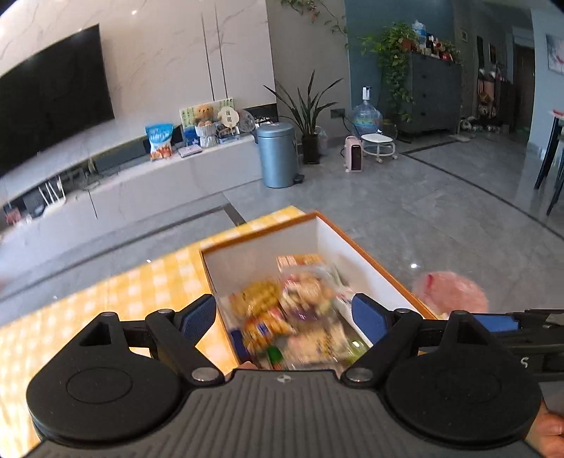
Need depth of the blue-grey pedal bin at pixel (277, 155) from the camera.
Looks like 1.59 m.
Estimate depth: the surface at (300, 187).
It's about 1.68 m away.
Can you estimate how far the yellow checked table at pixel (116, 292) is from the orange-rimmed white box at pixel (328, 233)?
It's about 0.45 m.
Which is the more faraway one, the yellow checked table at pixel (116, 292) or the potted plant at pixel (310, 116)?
That would be the potted plant.
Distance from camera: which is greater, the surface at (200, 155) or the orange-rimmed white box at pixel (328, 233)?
I'd go with the surface at (200, 155).
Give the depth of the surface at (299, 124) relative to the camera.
Its depth is about 1.88 m.
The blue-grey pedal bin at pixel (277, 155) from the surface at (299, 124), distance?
That's roughly 0.48 m.
